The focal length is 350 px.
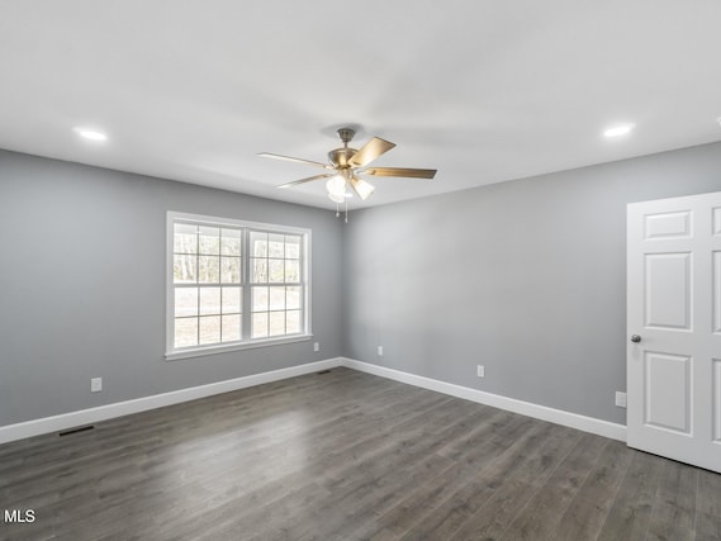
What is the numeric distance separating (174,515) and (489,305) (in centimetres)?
343

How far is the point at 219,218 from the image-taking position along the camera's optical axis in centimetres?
453

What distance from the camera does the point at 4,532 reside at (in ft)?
6.85

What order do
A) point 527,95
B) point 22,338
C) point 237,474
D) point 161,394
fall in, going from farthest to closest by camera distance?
point 161,394
point 22,338
point 237,474
point 527,95

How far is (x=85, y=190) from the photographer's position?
3.64 metres

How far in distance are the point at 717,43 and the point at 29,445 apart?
5441 millimetres

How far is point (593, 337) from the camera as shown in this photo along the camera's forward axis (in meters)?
3.31

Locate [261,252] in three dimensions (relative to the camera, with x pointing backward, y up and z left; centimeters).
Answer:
(-504, 25, 138)

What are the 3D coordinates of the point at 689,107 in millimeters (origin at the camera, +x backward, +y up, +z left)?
(-2193, 1057, -2133)

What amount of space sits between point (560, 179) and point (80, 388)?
525 cm

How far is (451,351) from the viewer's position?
14.6 feet

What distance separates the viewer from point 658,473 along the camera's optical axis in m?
2.57

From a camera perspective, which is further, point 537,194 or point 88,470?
point 537,194

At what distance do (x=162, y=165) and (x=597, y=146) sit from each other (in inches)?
159

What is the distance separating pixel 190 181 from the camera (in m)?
4.23

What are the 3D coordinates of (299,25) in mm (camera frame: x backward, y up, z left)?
(-1578, 1087, 266)

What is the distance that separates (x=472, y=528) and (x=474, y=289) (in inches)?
104

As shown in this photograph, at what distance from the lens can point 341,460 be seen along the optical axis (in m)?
2.84

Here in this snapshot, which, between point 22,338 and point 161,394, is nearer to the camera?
point 22,338

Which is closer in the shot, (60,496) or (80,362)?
(60,496)

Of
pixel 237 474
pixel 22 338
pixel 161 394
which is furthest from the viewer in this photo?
pixel 161 394

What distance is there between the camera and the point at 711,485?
7.86 ft

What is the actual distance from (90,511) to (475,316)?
377 centimetres
